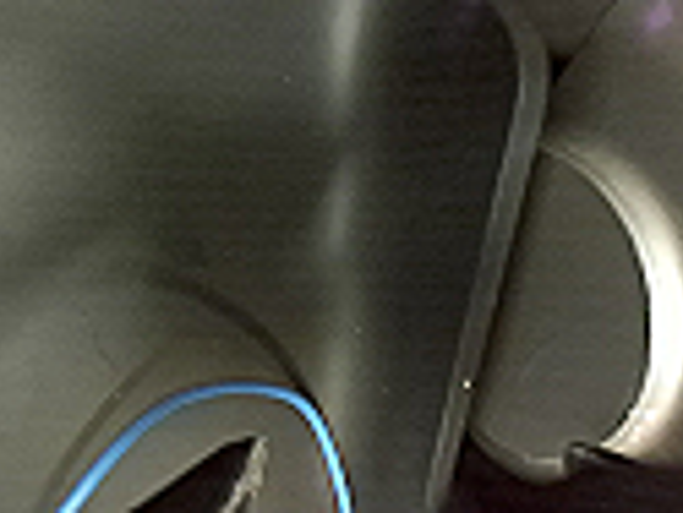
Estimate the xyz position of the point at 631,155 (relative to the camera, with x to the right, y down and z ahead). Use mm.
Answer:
(69, -24, 122)

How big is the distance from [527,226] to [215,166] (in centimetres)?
9.1

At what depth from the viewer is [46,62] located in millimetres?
115

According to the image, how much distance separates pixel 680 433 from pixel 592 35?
0.330 feet

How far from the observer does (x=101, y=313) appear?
0.449ft

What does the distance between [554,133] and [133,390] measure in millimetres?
143

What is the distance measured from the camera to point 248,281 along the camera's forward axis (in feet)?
0.506

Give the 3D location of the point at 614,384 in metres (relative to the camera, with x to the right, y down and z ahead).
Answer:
(0.069, 0.032, 0.126)

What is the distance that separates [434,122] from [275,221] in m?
0.055

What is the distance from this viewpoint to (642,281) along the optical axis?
0.117m

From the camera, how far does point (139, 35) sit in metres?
0.123

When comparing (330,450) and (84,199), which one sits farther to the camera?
(330,450)

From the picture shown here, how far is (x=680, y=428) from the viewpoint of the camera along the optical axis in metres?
0.118

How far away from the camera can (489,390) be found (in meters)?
0.166

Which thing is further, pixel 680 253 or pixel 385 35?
pixel 385 35

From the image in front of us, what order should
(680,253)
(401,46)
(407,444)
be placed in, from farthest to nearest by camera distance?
(407,444)
(401,46)
(680,253)

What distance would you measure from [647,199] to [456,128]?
1.96 inches

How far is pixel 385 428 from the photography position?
17.7 cm

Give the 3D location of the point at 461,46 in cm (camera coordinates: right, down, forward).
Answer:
(3.2, -5.6, 13.4)

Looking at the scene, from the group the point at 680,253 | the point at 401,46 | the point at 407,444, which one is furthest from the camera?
the point at 407,444

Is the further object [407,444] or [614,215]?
[407,444]

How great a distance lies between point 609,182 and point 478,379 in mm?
78

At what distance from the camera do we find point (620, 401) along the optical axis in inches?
4.90
